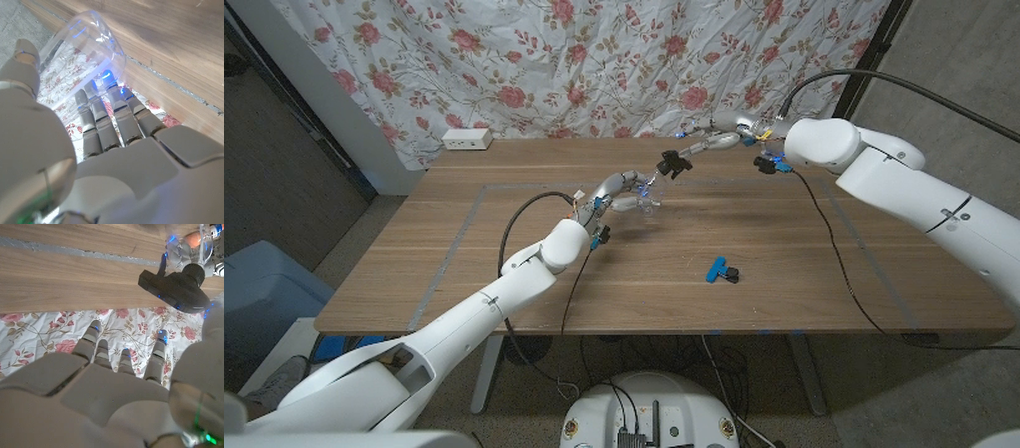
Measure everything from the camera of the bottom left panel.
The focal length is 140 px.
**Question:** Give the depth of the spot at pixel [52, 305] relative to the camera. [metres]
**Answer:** Roughly 0.520 m

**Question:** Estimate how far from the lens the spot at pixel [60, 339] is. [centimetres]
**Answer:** Roughly 53.6 cm

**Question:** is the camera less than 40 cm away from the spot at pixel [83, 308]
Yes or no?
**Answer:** No

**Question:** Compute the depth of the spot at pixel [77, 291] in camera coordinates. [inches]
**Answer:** Roughly 18.6 in

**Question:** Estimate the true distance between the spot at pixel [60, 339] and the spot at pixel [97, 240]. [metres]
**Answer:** Roughly 0.327 m

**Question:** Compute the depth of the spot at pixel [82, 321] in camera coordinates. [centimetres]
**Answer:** Roughly 57.8 cm

